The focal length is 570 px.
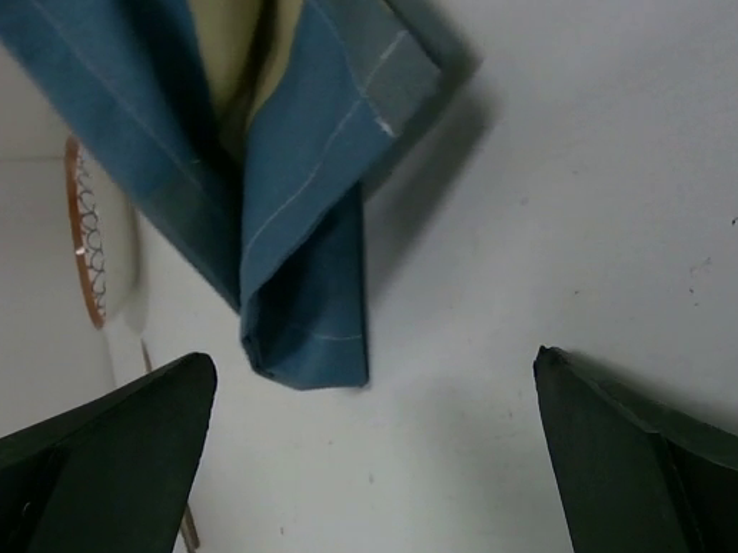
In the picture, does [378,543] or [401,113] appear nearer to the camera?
[401,113]

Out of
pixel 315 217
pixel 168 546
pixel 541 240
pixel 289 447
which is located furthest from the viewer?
pixel 289 447

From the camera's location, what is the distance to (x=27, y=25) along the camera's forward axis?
19.9 cm

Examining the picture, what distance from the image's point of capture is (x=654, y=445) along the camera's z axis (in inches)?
3.17

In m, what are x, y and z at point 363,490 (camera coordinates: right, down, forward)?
(-0.002, 0.093, 0.243)

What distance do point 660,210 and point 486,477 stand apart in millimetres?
100

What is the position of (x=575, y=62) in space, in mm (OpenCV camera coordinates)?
(48, -50, 130)

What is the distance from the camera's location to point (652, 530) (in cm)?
8.0

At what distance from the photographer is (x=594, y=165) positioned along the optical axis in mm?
129

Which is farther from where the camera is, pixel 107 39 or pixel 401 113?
pixel 107 39

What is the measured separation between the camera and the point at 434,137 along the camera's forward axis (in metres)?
0.176

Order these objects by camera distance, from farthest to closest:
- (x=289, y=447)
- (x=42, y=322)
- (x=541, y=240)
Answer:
1. (x=42, y=322)
2. (x=289, y=447)
3. (x=541, y=240)

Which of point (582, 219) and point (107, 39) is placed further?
point (107, 39)

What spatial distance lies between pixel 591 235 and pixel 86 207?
0.659 m

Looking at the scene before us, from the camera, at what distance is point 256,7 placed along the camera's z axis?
21.6 centimetres

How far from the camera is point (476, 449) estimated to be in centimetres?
17.7

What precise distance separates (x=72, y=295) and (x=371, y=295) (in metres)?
0.741

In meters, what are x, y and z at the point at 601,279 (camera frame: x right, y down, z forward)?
(0.055, 0.001, 0.131)

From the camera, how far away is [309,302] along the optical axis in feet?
0.726

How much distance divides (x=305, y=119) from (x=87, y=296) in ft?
1.875

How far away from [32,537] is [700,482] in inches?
3.43

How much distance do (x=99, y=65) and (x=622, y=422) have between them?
198 millimetres

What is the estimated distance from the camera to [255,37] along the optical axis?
0.781ft
